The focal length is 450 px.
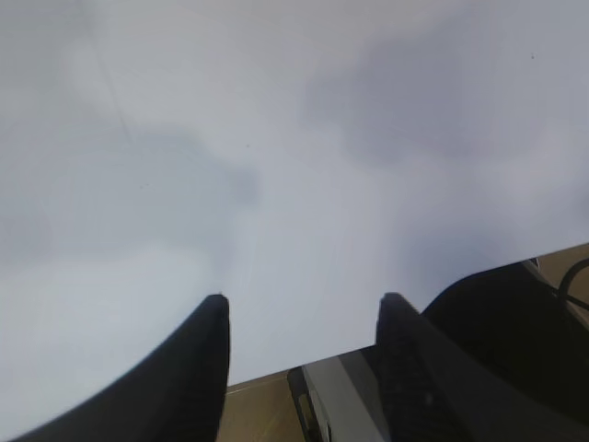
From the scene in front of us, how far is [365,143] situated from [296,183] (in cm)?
4.3

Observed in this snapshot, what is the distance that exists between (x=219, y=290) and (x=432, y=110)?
0.496ft

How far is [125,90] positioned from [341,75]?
0.111 metres

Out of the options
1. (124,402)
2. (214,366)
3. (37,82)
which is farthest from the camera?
(37,82)

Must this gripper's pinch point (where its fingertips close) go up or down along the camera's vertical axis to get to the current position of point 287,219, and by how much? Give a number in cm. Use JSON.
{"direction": "up", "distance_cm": 2.4}

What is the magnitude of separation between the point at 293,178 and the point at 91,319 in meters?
0.129

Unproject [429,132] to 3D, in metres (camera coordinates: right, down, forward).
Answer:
(0.074, -0.040, 0.248)

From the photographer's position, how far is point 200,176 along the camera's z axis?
23.7 centimetres

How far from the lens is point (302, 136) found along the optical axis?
24.1 cm

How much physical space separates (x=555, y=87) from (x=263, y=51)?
0.533ft

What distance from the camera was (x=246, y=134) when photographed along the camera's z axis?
23.7cm

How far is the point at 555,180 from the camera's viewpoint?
259 mm

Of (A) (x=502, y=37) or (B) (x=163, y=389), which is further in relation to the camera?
(A) (x=502, y=37)

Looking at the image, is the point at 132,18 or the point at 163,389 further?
the point at 132,18

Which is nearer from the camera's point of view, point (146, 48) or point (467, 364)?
point (467, 364)

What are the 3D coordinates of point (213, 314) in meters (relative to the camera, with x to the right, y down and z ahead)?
(-0.019, 0.025, 0.103)

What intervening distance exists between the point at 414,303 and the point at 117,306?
16.2cm

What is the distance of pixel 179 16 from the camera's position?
0.227m

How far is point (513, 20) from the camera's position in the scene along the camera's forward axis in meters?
0.247

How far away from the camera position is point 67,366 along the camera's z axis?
240 mm

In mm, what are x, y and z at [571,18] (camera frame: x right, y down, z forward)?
(152, -103, 250)

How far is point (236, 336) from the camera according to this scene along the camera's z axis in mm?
248

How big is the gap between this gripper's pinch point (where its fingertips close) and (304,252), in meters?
0.127

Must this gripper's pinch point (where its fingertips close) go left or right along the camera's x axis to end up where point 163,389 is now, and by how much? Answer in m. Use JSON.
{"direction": "left", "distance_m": 0.024}

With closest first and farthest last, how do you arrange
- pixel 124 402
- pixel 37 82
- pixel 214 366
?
1. pixel 124 402
2. pixel 214 366
3. pixel 37 82

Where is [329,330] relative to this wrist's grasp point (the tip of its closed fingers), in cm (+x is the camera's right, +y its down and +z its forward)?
(1.7, 3.8, 13.3)

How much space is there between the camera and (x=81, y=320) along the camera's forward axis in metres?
0.238
